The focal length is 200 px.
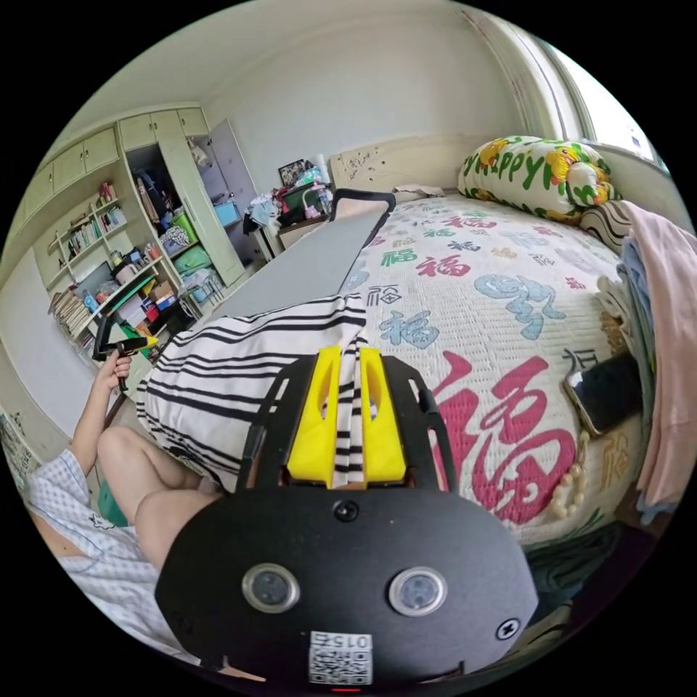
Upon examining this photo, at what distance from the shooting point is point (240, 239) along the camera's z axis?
2.385 metres

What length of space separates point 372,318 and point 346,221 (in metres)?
1.152

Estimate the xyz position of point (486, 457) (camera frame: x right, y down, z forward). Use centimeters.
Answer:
(12.4, 9.4, 14.7)

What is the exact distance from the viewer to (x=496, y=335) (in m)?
0.228

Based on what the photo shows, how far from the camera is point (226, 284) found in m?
2.153

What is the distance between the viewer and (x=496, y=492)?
12.6 centimetres

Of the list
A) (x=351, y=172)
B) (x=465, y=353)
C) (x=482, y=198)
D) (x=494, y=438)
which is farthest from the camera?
(x=351, y=172)

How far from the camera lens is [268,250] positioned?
6.623ft

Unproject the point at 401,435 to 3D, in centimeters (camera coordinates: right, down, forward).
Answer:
(1.9, 3.0, 7.0)

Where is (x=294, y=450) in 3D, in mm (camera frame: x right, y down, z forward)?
(-19, 34, 65)

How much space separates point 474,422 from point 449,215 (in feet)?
3.014

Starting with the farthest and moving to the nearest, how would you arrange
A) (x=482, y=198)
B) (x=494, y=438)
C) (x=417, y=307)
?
(x=482, y=198) → (x=417, y=307) → (x=494, y=438)

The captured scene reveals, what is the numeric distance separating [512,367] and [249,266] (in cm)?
306.5

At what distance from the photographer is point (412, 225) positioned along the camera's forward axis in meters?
0.711

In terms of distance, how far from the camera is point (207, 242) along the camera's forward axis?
5.890 ft

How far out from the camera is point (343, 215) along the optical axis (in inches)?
54.10

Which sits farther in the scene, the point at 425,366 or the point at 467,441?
the point at 425,366

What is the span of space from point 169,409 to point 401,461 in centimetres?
38.7

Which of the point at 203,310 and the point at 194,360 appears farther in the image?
the point at 203,310

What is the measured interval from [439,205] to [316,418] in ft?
4.635

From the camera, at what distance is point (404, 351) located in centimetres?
26.0

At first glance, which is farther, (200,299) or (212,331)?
(200,299)

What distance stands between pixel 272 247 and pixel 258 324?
6.659 ft
